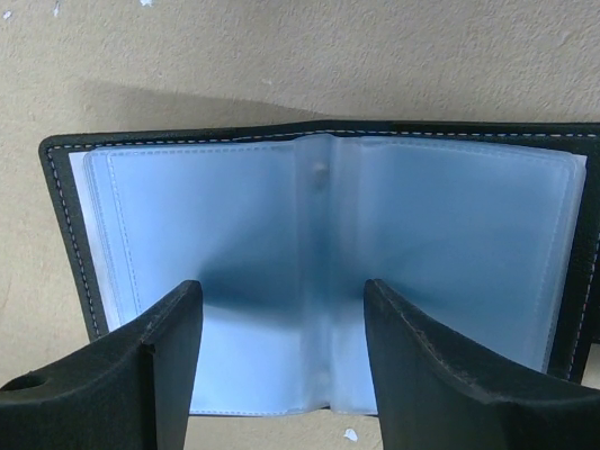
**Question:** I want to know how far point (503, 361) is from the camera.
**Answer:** 8.6cm.

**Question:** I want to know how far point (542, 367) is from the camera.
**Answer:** 14.3cm.

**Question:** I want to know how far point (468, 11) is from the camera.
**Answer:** 12.1cm.

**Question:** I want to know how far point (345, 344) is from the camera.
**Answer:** 15.9cm.

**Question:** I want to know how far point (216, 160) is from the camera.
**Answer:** 13.9cm.

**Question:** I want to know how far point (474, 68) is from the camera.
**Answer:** 12.5cm.

